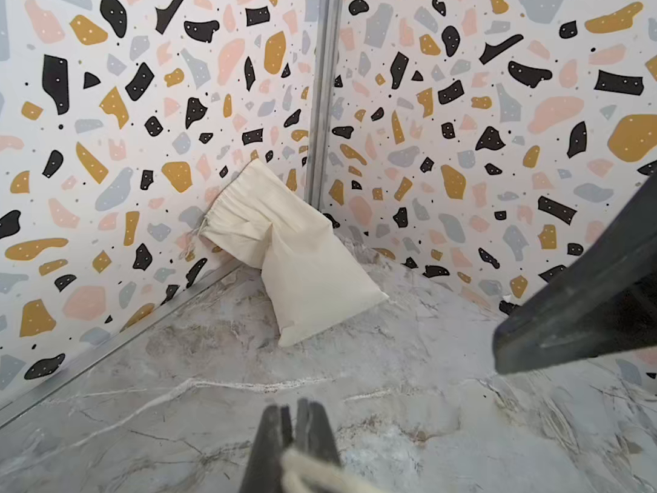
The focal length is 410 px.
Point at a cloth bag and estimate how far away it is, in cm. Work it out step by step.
Pixel: (260, 223)
Opposite edges: (229, 185), (336, 324)
Size in the image = √((336 - 229)² + (324 - 185)²) = 175 px
Actual size ≈ 26.8 cm
Distance = focal length · actual size / size in the image = 410 · 26.8 / 175 = 62.8 cm
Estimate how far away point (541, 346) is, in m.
0.115
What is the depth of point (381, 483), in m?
0.446
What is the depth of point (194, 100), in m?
0.581
